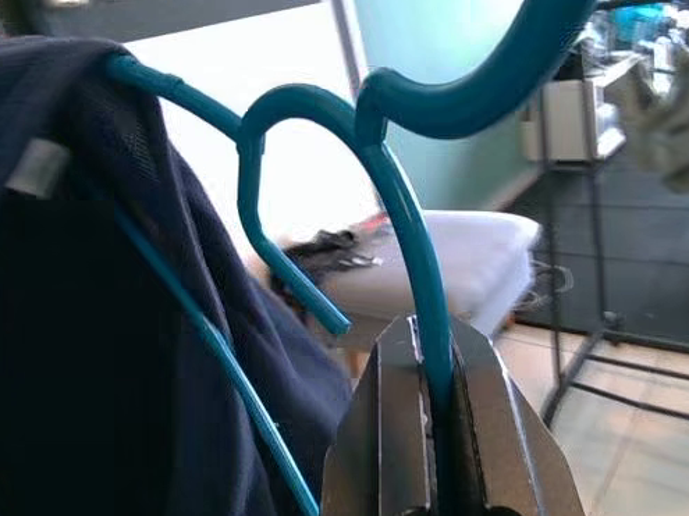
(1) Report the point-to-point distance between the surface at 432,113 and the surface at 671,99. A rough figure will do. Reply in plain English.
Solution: Around 96 centimetres.
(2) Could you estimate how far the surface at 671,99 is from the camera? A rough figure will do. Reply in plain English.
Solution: 85 centimetres from the camera.
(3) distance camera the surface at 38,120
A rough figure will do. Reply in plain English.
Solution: About 12 centimetres.
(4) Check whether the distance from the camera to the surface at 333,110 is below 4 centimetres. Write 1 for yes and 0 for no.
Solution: 0
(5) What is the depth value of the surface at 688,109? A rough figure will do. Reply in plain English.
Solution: The surface at 688,109 sits about 84 centimetres away.
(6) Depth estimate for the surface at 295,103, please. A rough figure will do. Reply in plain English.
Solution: It's about 9 centimetres away.
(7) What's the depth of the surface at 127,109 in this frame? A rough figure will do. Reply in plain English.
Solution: I'd say 14 centimetres.
